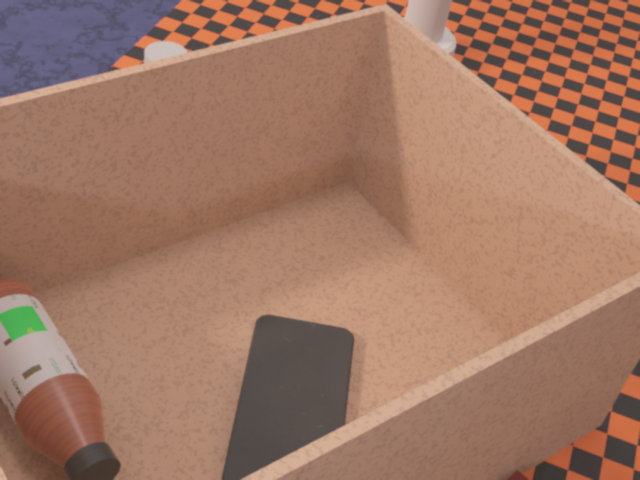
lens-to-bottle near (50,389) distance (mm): 559
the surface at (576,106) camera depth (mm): 964
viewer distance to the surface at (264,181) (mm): 749
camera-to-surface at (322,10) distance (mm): 1031
